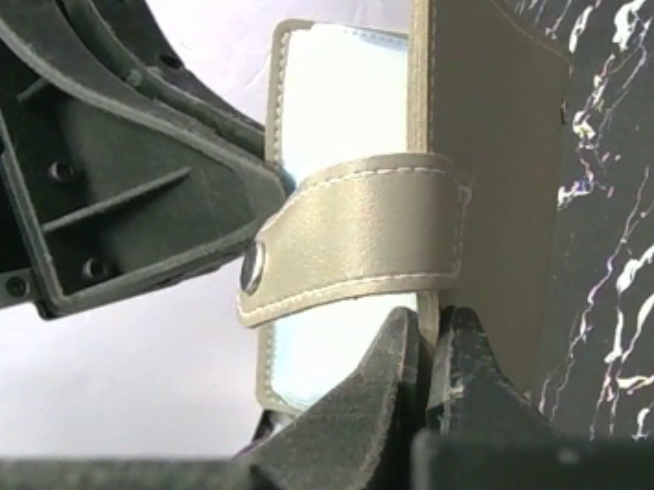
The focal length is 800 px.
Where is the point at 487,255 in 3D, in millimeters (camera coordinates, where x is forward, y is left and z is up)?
(156, -32, -2)

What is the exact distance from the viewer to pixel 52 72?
229 millimetres

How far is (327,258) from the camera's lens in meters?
0.150

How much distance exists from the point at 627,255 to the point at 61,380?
1.751 feet

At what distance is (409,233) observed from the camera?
0.141 m

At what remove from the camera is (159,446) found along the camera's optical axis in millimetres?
817

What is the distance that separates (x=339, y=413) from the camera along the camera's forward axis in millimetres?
94

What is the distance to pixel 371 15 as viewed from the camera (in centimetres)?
78.1

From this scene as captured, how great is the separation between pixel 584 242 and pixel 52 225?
0.351m

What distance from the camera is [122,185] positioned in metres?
0.234

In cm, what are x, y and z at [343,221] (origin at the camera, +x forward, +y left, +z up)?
(14.7, -0.4, 0.4)

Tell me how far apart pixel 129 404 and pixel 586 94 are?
1.686 ft

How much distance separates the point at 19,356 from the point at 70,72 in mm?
581

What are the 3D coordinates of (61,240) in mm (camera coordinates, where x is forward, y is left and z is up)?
(238, 72, 1)

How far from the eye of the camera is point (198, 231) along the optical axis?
0.217 meters

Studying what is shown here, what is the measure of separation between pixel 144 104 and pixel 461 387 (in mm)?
153

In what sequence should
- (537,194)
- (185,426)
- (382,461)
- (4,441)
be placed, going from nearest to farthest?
1. (382,461)
2. (537,194)
3. (4,441)
4. (185,426)

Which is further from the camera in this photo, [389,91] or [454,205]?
[389,91]

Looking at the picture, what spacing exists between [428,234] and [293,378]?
7.1 cm

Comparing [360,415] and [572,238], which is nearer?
[360,415]

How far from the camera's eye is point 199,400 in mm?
823

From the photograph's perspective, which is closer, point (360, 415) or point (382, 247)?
point (360, 415)

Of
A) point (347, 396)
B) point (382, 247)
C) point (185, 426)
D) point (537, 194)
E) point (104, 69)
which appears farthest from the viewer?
point (185, 426)
